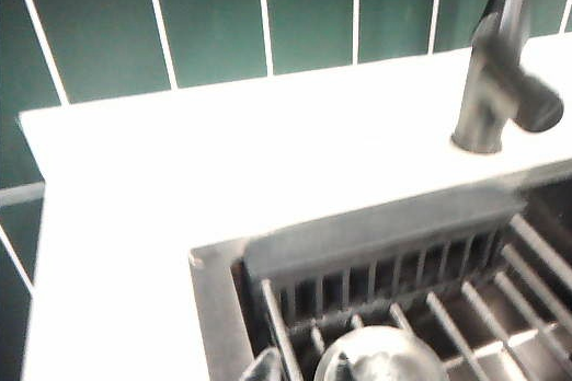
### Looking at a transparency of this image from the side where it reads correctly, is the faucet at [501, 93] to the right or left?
Right

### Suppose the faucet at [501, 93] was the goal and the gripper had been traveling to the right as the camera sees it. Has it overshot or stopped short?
Stopped short

